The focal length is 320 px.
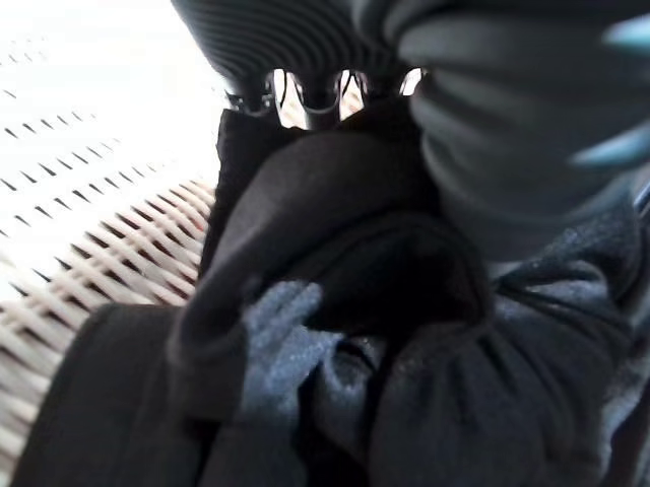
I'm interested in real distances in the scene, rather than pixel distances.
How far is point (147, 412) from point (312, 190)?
5.7 cm

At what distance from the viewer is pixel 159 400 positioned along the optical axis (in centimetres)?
6.6

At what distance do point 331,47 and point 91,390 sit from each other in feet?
0.30

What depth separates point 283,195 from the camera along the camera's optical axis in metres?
0.07

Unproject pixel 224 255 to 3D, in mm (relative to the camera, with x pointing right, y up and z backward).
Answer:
(-22, 1, -65)

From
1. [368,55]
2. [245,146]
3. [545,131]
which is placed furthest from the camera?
[245,146]

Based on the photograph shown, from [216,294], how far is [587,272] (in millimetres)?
90

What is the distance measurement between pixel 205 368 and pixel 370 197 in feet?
0.15

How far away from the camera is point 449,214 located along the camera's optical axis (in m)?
0.07

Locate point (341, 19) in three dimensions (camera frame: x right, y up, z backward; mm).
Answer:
(2, 49, -65)

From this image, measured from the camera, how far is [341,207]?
2.60 inches

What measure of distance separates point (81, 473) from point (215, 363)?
0.111ft

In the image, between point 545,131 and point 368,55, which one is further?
point 368,55

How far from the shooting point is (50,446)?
6.3 centimetres

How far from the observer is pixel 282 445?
6.3 centimetres

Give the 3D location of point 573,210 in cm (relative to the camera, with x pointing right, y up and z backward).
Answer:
(4.6, 1.0, -6.1)

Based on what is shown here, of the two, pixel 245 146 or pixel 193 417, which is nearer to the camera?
pixel 193 417

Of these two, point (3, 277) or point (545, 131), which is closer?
point (545, 131)

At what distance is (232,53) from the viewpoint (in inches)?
3.03

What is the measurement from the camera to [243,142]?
0.10 metres

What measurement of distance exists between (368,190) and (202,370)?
49 millimetres

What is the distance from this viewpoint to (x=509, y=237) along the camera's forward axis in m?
0.07

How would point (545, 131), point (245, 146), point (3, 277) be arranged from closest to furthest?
point (545, 131) → point (245, 146) → point (3, 277)
